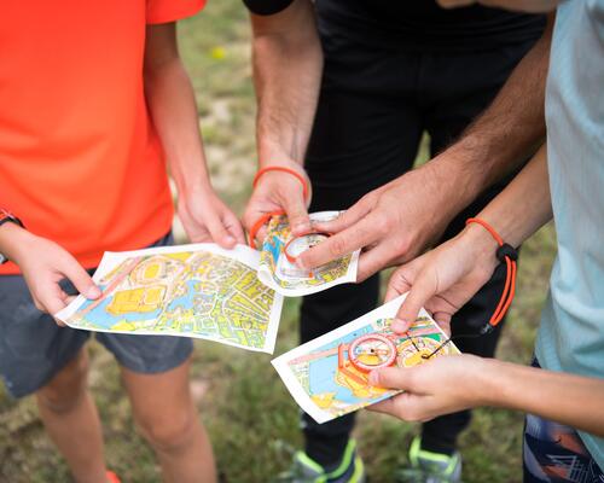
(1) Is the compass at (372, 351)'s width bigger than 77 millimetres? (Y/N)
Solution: N.
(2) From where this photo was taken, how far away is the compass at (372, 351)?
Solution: 114.9 centimetres.
